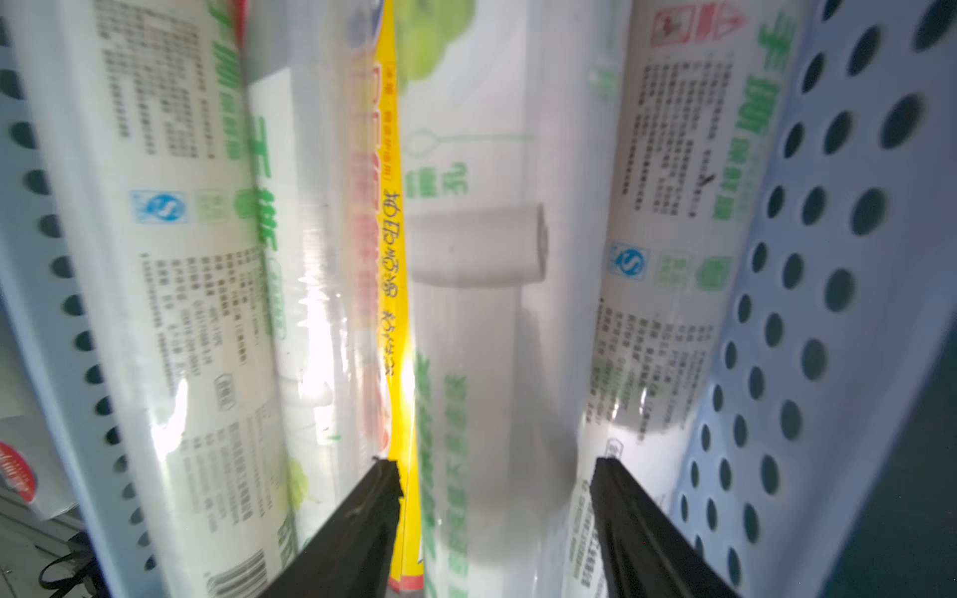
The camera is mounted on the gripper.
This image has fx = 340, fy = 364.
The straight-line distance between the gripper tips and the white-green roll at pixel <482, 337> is 4.9 centimetres.
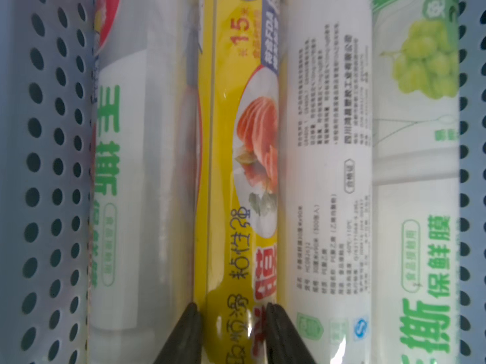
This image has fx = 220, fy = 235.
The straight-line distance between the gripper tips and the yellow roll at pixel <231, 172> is 5.9 centimetres.
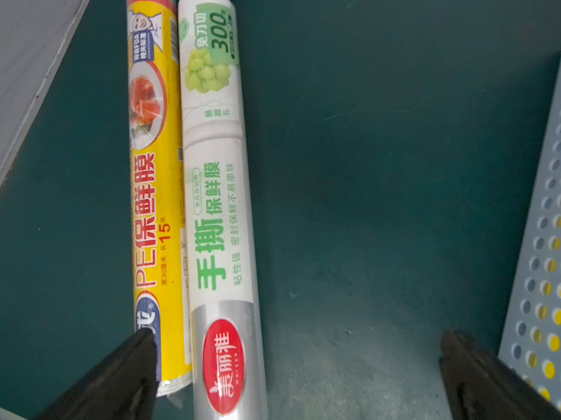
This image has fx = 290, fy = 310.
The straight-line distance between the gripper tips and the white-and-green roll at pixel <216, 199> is 12.7 centimetres.
